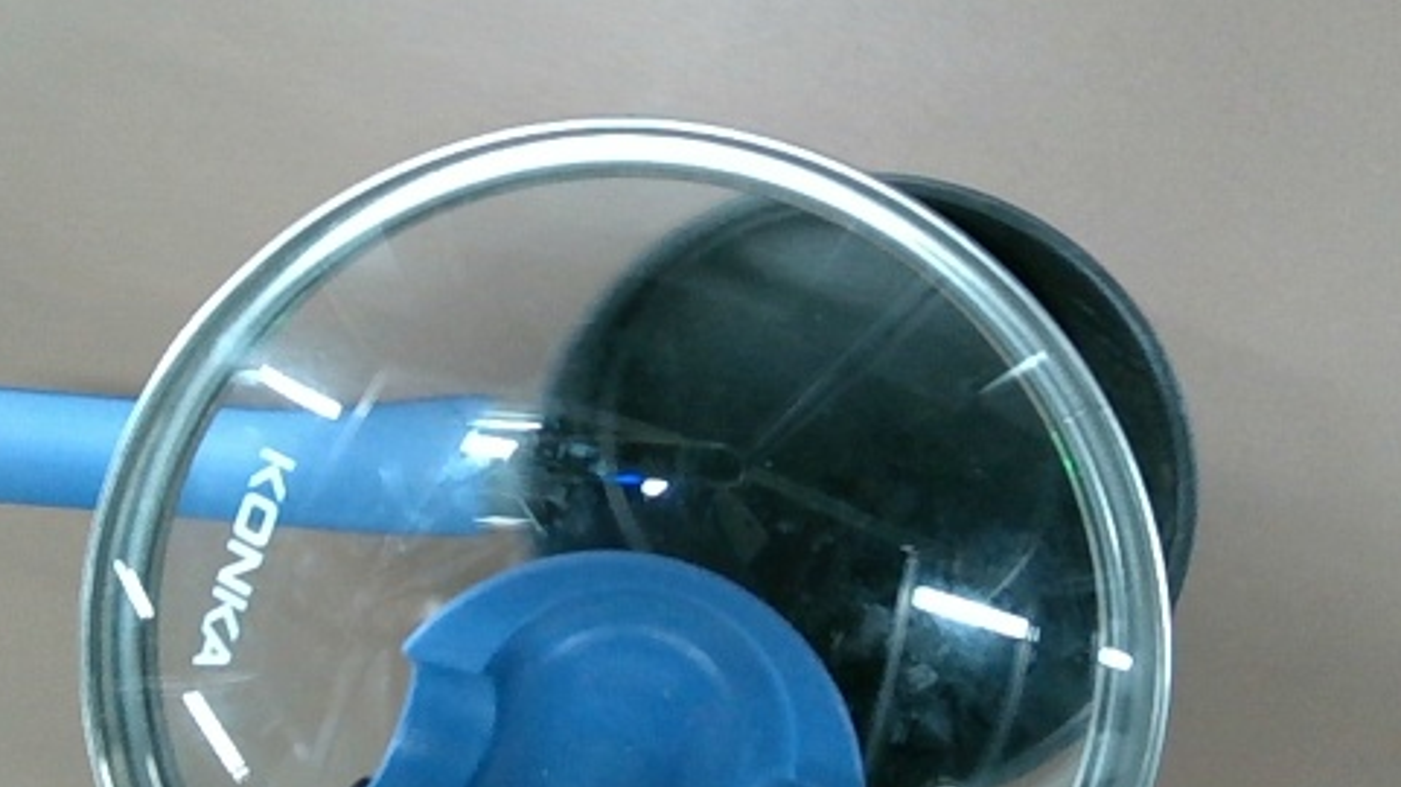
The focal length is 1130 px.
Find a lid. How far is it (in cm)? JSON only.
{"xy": [700, 348], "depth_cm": 18.5}
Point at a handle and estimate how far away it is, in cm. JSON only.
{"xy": [388, 467], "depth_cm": 18.4}
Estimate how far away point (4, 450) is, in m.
0.281
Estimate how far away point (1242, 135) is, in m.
0.343
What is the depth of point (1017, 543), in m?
0.183
